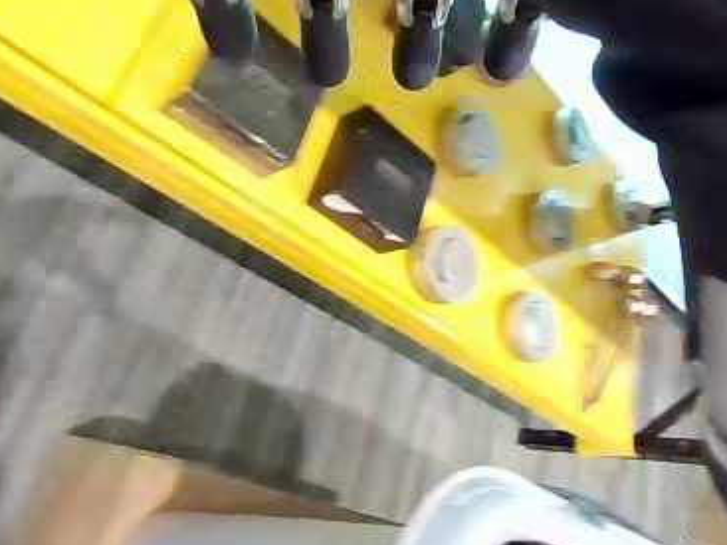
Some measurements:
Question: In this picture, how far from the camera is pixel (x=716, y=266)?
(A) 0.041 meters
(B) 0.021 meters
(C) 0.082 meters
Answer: C

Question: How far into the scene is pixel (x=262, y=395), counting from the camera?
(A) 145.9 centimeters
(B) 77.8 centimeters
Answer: B

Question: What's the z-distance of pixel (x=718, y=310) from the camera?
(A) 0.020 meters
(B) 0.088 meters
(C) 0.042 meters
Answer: B

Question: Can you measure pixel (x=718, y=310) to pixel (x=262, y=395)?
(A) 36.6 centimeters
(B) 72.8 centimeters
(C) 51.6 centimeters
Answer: B

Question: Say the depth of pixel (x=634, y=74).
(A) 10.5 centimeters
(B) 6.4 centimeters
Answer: B

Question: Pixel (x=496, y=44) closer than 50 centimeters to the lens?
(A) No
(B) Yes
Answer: B

